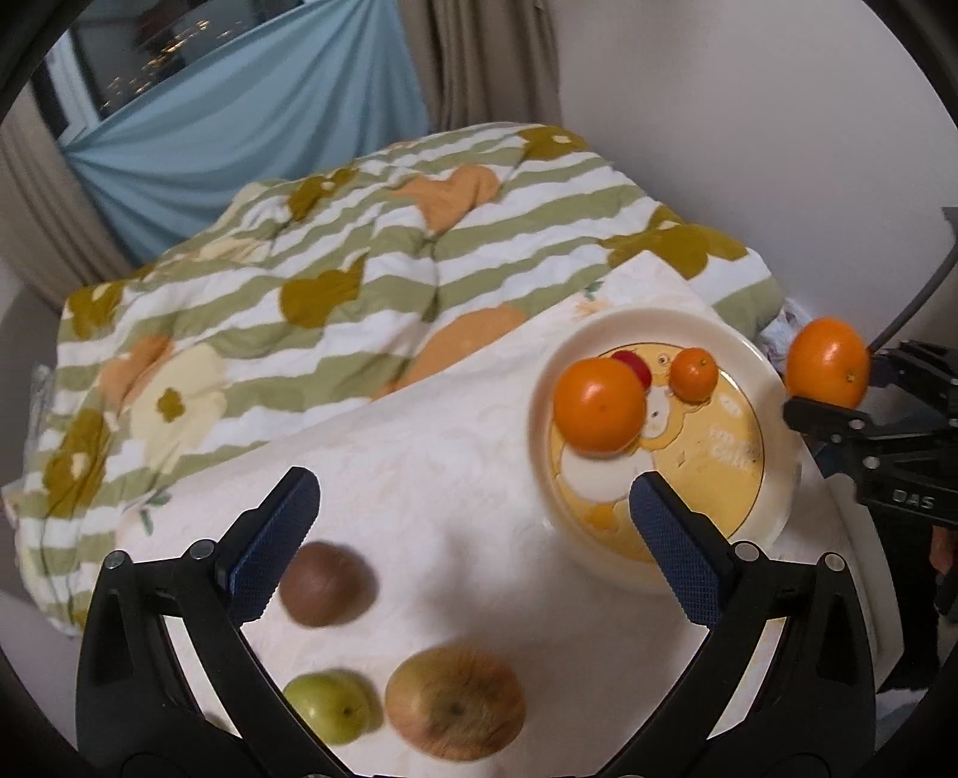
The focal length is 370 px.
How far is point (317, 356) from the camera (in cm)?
49.9
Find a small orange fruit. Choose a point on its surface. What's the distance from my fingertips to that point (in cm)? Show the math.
Where the fingertips would meet: pixel (475, 462), depth ≈ 13.1 cm
Small orange fruit: pixel (597, 398), depth ≈ 19.5 cm
Ahead = object depth - fingertip depth = 19.5 - 13.1 = 6.4 cm
Right of the fingertips ≈ 6.7 cm
Down from the fingertips ≈ -1.7 cm
Straight-line distance = √(ahead² + right² + down²) = √(6.4² + 6.7² + (-1.7)²) = 9.4 cm
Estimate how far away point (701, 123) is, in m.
0.56
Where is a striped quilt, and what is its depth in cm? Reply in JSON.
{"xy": [340, 287], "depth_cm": 57.9}
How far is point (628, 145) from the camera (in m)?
0.82
